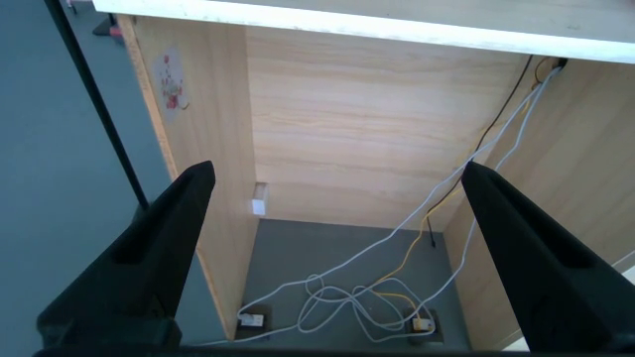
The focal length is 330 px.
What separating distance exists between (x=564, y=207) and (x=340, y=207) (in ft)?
2.220

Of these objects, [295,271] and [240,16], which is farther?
[295,271]

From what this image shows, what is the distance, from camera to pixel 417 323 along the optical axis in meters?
1.081

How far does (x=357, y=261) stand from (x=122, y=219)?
2.728 feet

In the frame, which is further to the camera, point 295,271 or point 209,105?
point 295,271

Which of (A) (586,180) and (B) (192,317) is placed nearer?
(A) (586,180)

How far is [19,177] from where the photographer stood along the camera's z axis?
1200mm

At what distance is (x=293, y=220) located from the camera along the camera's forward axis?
128.8cm

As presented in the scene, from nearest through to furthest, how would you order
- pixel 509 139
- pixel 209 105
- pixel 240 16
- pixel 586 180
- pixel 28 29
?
pixel 240 16 < pixel 209 105 < pixel 586 180 < pixel 509 139 < pixel 28 29

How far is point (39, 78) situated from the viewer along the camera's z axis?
1507 millimetres

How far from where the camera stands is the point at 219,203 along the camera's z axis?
0.713 meters

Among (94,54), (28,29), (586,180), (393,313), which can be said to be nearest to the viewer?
(586,180)

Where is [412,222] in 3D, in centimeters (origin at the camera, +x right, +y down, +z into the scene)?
(35.8, 13.5, 126.5)

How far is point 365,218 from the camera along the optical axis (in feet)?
4.185

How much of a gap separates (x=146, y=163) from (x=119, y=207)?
0.194 metres

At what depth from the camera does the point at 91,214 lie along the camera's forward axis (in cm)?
114.0

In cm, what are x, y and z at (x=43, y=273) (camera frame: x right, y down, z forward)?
(-83.3, 25.9, 100.9)

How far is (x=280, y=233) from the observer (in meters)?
1.244

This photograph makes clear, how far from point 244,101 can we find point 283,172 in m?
0.320

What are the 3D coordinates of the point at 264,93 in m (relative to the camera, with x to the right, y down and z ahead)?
(-0.146, -0.255, 0.906)

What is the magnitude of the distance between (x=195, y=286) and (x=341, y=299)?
1.580 ft

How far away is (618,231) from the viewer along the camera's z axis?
626 mm

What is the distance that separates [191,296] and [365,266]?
0.590m
